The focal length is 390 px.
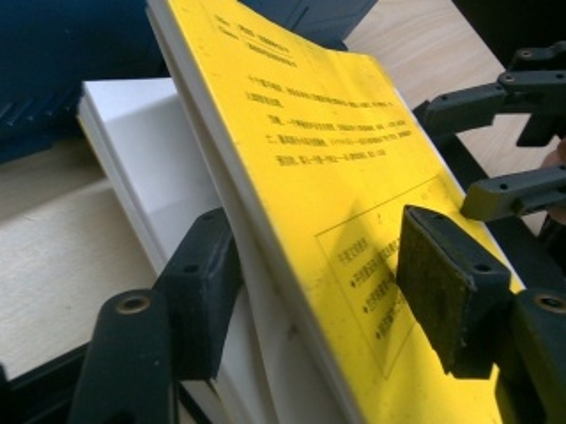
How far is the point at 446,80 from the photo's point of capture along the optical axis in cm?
36.3

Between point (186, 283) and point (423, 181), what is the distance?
5.06 inches

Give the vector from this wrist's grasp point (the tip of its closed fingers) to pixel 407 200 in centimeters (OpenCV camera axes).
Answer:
(3.7, -1.2, 3.1)

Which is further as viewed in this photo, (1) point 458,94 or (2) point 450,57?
(2) point 450,57

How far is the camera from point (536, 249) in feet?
0.750

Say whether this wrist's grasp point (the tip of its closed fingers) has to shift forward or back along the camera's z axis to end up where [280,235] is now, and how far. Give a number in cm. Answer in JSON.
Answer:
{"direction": "back", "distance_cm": 3.5}

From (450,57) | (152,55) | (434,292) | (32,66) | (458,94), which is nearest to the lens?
(434,292)

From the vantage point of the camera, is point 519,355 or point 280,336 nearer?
point 519,355

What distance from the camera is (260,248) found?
8.1 cm

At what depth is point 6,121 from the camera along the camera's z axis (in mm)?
125

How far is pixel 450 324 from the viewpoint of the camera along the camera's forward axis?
7.2cm

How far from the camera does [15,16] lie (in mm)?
95

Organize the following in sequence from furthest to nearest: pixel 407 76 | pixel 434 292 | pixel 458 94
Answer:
pixel 407 76
pixel 458 94
pixel 434 292

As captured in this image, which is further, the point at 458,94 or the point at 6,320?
the point at 458,94

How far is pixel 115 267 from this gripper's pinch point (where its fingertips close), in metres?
0.077

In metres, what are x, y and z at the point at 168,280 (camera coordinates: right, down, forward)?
(-0.020, 0.012, 0.068)

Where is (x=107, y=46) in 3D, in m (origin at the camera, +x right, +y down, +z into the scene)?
(-0.058, -0.055, 0.126)

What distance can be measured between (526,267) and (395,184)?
0.125 metres

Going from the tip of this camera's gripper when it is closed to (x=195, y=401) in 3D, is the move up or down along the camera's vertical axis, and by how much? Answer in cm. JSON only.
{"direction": "down", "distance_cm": 5.5}

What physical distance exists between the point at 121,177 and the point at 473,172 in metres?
0.199

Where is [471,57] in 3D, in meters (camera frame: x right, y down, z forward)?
(0.210, -0.173, 0.424)

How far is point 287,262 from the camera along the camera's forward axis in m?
0.077

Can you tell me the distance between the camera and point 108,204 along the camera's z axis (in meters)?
0.149

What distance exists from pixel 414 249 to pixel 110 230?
112 millimetres

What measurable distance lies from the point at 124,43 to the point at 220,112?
71 millimetres

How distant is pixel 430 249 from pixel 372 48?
0.277m

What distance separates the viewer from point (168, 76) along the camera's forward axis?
0.166 m
